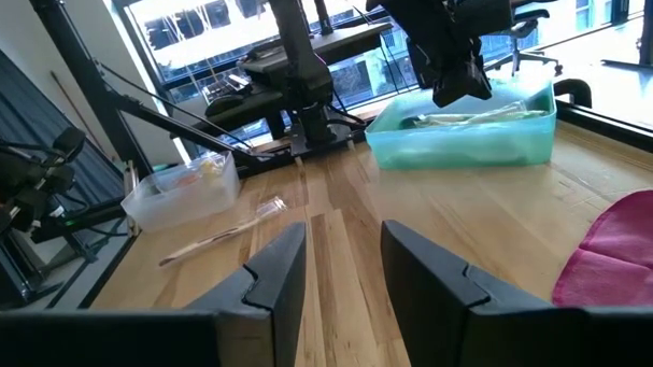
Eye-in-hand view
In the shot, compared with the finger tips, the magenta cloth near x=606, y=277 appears lower.
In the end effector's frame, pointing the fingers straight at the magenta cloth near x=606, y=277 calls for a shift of 222 mm right and 120 mm down.
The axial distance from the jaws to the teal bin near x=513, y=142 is 335 mm.
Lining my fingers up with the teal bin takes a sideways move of 242 mm right.
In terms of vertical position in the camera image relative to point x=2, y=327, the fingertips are further up.
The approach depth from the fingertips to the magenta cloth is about 135 mm.
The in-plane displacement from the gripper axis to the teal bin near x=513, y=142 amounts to 242 mm right and 64 mm down.
